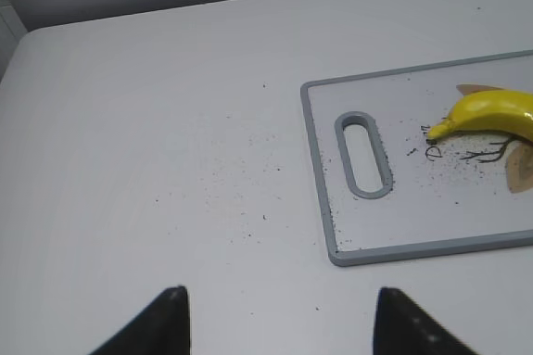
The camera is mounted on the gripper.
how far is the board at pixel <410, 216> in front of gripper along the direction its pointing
I'd say 25.5 cm.
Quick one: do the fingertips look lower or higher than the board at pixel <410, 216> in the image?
The fingertips are lower in the image.
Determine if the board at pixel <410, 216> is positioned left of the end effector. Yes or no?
no
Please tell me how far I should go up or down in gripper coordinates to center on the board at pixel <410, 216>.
Shift 7.4 cm down.
